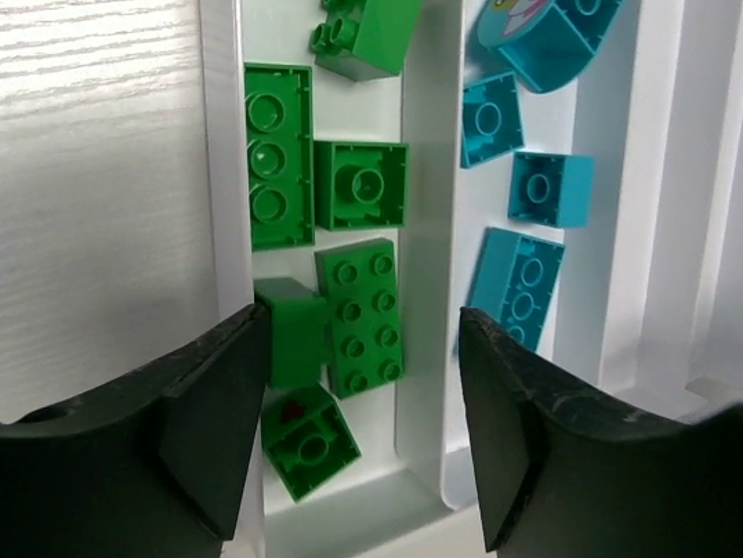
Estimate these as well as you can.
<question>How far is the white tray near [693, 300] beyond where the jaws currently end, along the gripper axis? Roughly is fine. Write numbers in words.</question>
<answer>Ten centimetres.</answer>
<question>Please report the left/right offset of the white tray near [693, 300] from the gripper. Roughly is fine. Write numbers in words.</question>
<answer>Right nineteen centimetres.</answer>
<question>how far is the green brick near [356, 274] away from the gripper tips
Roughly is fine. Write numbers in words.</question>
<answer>Seven centimetres.</answer>
